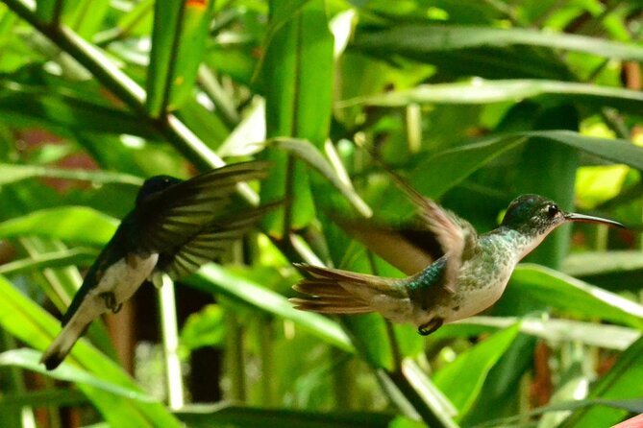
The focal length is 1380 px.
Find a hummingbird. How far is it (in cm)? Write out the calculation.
Location: (443, 276)
Opposite edges: (296, 308), (616, 222)
Span in the image = √((616 − 296)² + (308 − 222)²) = 331 px
Physical span ≈ 9.8 cm
Depth = focal length × physical span / span in the image = 1380 × 9.8 / 331 = 40.9 cm
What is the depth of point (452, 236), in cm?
40.2
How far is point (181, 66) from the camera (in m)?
0.610
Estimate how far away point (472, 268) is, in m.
0.408
